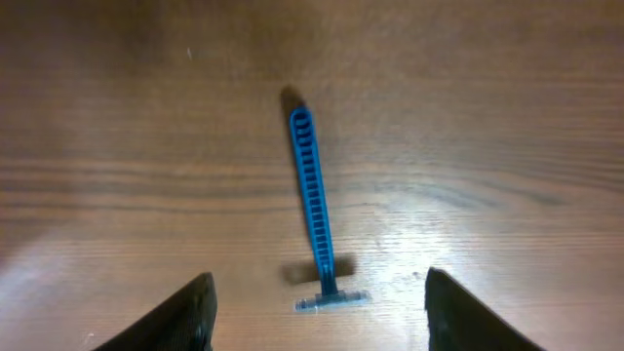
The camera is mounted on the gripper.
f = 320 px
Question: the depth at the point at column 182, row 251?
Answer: Depth: 0.177 meters.

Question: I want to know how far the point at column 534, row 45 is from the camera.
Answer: Close to 0.149 meters.

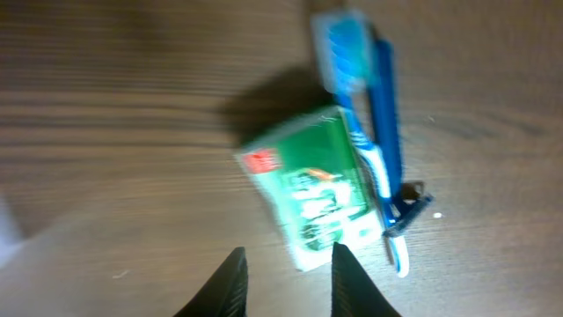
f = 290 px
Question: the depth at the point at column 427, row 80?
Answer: Depth: 0.164 meters.

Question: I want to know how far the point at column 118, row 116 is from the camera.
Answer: Close to 0.145 meters.

